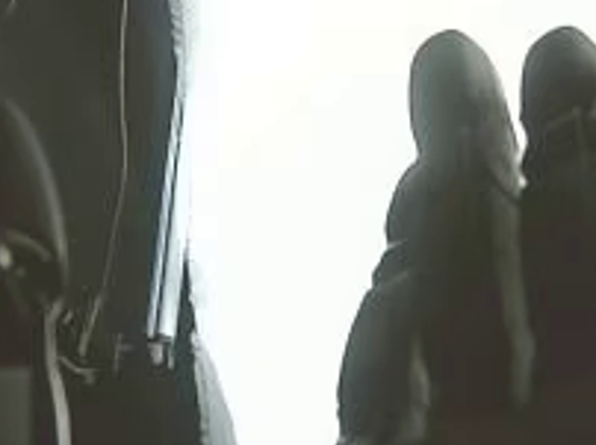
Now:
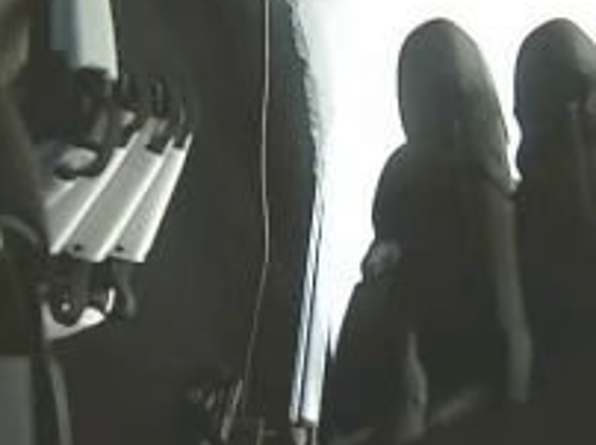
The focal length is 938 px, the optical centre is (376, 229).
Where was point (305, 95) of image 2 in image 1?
[168, 12]
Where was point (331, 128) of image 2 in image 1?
[194, 45]
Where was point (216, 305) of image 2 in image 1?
[74, 220]
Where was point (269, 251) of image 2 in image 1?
[128, 167]
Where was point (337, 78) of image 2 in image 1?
out of view
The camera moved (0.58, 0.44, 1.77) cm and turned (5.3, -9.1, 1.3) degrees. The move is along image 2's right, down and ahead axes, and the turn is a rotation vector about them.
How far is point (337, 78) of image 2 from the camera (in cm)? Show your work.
Same point in image 1: out of view, so can't triangulate
Depth by eye ~ 51.5 cm
